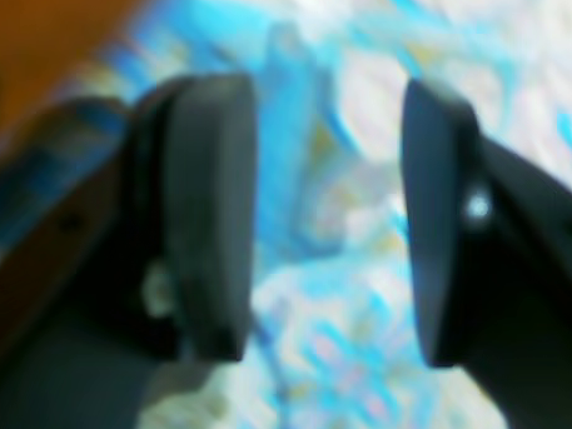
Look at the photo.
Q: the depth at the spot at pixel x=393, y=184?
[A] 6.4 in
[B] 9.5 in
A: [B] 9.5 in
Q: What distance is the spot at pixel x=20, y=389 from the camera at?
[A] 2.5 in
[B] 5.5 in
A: [A] 2.5 in
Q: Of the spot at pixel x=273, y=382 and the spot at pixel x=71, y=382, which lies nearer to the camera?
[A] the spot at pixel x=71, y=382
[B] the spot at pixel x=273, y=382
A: [A] the spot at pixel x=71, y=382
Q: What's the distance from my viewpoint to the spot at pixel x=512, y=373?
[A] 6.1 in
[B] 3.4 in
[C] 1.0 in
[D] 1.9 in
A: [B] 3.4 in
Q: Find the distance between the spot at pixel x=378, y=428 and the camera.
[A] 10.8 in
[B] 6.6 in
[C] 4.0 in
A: [A] 10.8 in
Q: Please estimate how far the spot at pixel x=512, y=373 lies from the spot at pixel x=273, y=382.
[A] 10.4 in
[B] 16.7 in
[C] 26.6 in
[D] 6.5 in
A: [D] 6.5 in
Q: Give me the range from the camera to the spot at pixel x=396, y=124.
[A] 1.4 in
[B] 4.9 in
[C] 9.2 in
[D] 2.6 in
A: [C] 9.2 in
